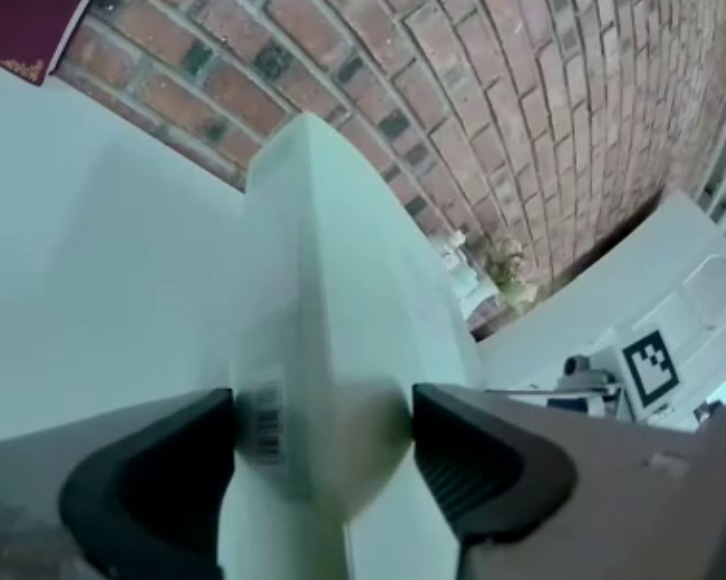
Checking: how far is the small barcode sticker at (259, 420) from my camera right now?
8.0 centimetres.
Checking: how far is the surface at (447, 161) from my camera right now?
48.1 centimetres.
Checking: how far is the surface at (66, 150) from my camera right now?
15.7 centimetres.
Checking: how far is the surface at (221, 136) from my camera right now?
31.0 centimetres.
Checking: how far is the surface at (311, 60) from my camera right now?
27.4 centimetres.
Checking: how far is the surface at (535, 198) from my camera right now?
66.3 centimetres.
